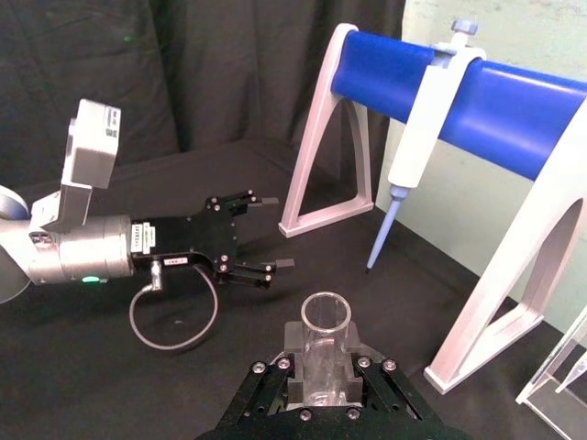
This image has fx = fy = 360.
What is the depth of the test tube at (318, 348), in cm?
14.0
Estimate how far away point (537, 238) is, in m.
0.26
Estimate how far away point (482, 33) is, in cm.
65.0
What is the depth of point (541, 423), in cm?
31.9
